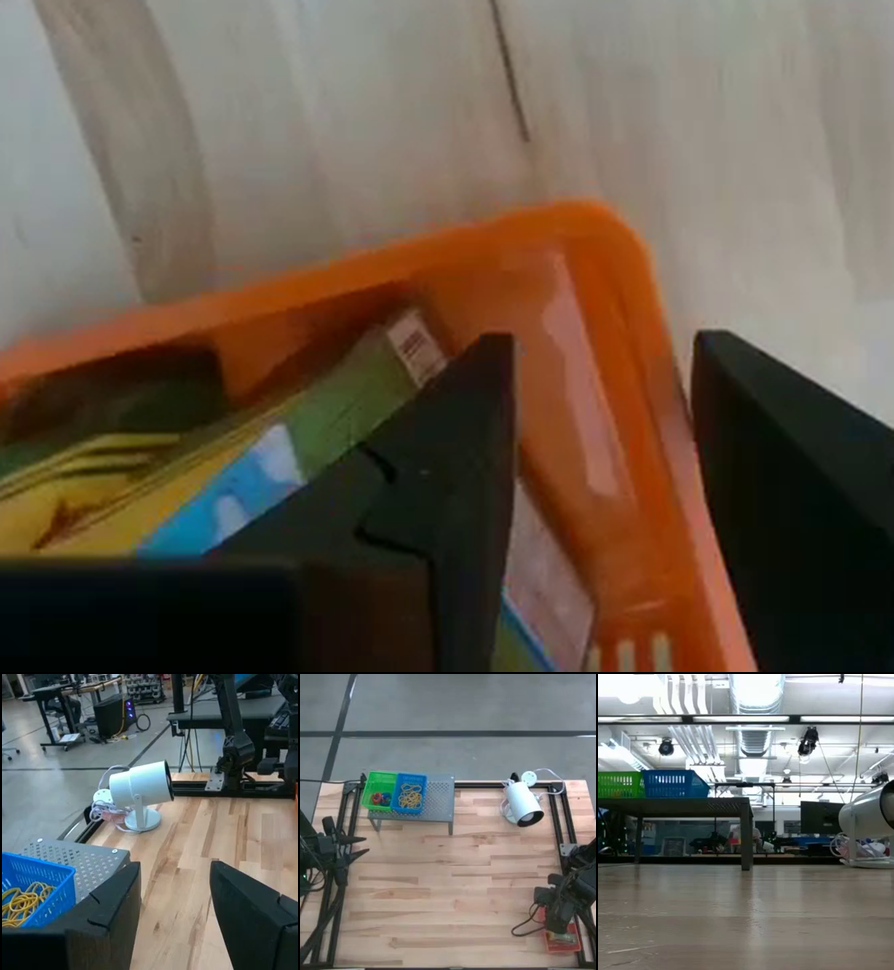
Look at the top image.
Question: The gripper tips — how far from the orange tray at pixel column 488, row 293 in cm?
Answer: 5.7 centimetres

